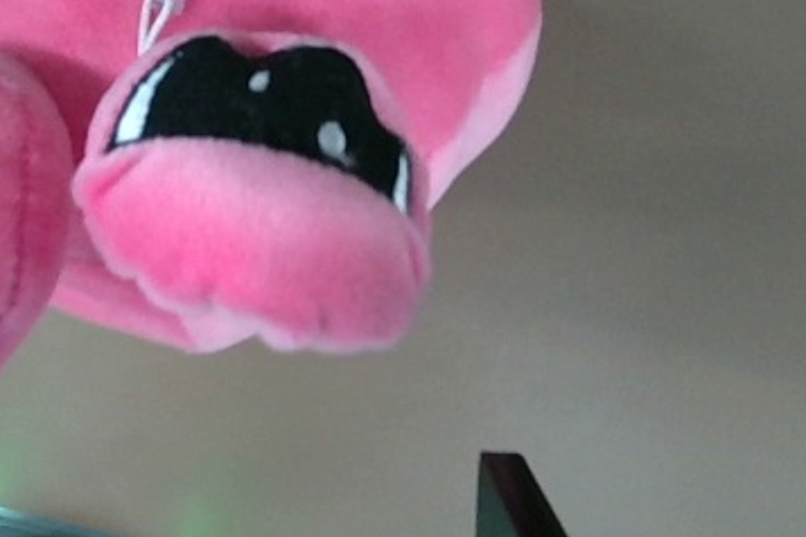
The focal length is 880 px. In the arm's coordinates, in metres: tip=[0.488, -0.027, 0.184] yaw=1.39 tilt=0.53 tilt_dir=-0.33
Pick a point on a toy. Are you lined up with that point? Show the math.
Toy: at (215, 82)
Going straight down, the gripper lands at: (295, 14)
Error right in the picture: about -0.001 m
Error up in the picture: about 0.074 m (measured parallel to the ground, though from here the point appears below the landing spot)
Picture right, in the arm's axes = (cos(yaw), sin(yaw)) = (cos(1.39), sin(1.39)) = (0.180, 0.984)
Picture up, in the arm's axes = (-sin(yaw), cos(yaw)) = (-0.984, 0.180)
Move = error right * picture right + error up * picture up = -0.001 * (0.180, 0.984) + 0.074 * (-0.984, 0.180) = (-0.073, 0.012) m
Target = tip + move = (0.488, -0.027) + (-0.073, 0.012) = (0.415, -0.015) m
Length of the move = sqrt((-0.073)^2 + 0.012^2) = 0.074 m
Lined up (within 0.02 m)? 0.074 >= 0.02, so no
